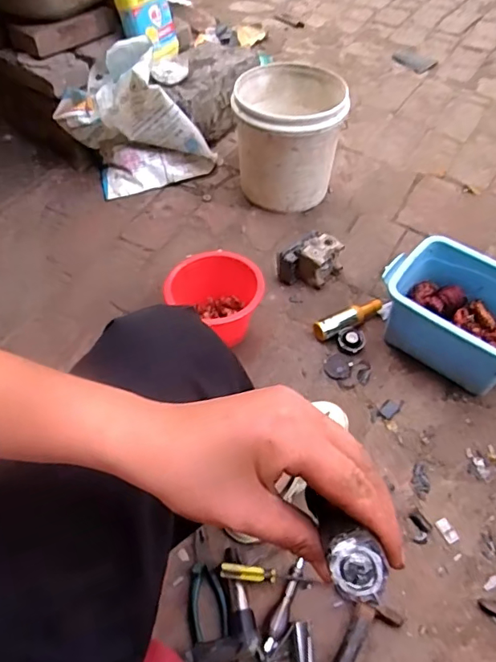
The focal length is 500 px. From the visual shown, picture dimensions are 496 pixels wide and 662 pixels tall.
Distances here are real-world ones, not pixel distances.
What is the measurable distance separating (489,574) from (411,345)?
1.242 feet

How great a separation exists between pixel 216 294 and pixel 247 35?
1193 mm

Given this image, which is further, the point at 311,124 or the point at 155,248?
the point at 155,248

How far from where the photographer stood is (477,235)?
112.7 cm

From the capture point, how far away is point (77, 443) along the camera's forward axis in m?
0.252

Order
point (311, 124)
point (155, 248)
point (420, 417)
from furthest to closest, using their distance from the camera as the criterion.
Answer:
point (155, 248)
point (311, 124)
point (420, 417)

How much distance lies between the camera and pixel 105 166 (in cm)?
132.7

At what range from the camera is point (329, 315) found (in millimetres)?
1008

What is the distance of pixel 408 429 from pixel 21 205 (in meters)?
1.072

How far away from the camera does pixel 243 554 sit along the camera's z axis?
74.9 cm

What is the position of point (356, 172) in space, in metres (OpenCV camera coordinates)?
(0.281, -0.409, 1.294)

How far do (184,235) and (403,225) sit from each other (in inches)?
20.13

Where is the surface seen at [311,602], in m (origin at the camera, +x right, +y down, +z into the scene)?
(0.092, 0.392, 0.725)

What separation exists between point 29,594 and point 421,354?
0.726 metres

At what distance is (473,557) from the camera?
75.4 cm

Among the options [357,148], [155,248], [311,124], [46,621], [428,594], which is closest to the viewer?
[46,621]

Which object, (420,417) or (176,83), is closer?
(420,417)

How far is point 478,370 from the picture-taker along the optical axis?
2.769ft

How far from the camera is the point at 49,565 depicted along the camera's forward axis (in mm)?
413

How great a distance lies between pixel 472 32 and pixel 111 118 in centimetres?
124.0

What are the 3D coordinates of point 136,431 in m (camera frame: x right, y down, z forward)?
(-0.056, 0.050, 0.251)

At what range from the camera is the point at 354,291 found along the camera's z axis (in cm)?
105.4
